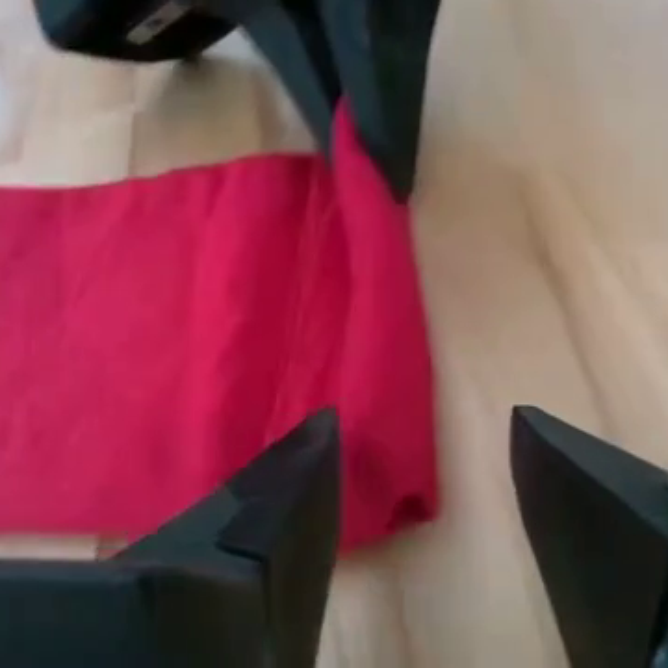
Prompt: Give the along-axis distance from the fingertip plane to the red cloth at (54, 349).
Response: 6.9 centimeters.

Prompt: need to line the fingers up with the red cloth, which way, left or right?
Response: The answer is left.

